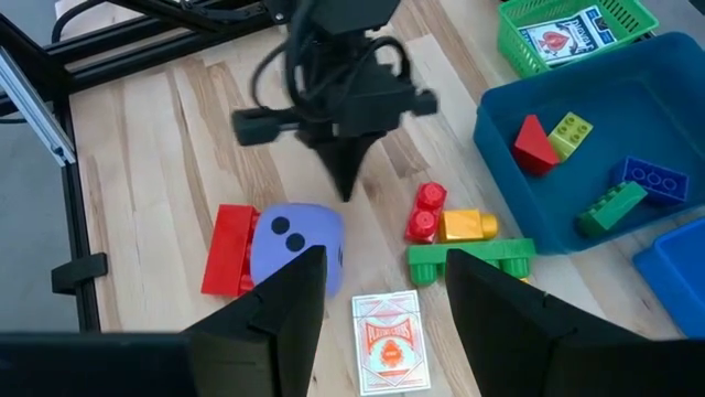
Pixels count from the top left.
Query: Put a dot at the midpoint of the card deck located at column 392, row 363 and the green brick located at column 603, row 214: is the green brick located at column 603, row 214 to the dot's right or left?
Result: right
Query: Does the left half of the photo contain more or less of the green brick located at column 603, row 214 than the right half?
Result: less
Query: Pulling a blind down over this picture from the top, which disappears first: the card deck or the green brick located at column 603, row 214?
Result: the green brick
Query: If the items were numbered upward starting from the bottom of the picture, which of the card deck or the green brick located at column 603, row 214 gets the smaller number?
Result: the card deck
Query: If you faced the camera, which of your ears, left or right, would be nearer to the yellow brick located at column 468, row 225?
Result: left
